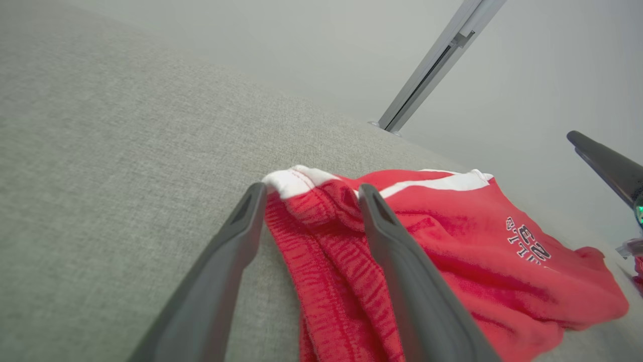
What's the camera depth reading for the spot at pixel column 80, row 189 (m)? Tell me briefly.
That's 0.11 m.
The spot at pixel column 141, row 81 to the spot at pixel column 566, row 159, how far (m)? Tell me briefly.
Looks like 0.96 m.
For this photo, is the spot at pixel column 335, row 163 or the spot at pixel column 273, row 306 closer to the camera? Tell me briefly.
The spot at pixel column 273, row 306 sits closer.
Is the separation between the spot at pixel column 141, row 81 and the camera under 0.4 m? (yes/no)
yes
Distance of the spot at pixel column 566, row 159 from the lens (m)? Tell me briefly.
About 0.67 m.
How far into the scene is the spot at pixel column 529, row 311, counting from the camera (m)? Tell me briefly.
0.14 m.
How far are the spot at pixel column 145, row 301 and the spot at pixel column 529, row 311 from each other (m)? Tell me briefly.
Close to 0.21 m.
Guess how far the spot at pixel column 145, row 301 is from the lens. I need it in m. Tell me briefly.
I'd say 0.09 m.
